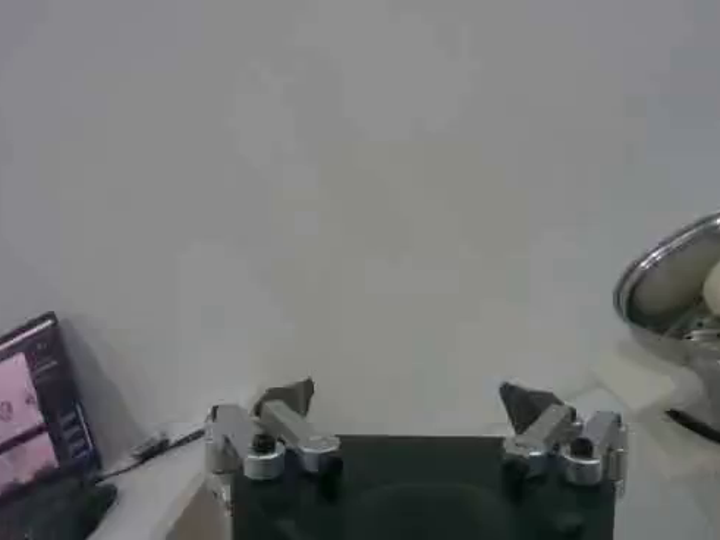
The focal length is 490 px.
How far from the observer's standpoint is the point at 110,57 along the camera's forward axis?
2.316 feet

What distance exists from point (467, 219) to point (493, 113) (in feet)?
0.464

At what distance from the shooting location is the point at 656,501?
45.2 centimetres

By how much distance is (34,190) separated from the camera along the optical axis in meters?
0.772

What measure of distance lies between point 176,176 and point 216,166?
0.065m

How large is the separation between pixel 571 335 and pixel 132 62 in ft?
2.397

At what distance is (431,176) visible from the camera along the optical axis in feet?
2.143

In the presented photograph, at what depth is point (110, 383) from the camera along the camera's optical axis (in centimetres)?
80.6

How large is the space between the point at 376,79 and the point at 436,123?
99 mm

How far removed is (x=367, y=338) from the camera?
71.7cm

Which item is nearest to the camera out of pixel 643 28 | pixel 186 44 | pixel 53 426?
pixel 643 28

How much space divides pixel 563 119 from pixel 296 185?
368 mm

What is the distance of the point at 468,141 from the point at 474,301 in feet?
0.722

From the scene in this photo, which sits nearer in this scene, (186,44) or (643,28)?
(643,28)

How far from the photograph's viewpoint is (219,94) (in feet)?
2.249

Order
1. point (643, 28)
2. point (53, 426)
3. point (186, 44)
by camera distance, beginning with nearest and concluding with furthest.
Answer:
1. point (643, 28)
2. point (186, 44)
3. point (53, 426)

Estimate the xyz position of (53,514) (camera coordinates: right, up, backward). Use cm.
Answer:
(-33.9, -27.0, -55.0)

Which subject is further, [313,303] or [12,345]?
[12,345]

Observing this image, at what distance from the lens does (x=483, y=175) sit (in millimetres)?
640

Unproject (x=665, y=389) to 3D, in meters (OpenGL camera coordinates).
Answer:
(0.193, -0.076, -0.294)

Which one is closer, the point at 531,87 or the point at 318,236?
the point at 531,87

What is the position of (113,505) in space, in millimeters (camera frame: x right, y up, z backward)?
(-293, -281, -589)

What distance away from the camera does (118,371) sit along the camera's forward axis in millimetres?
800
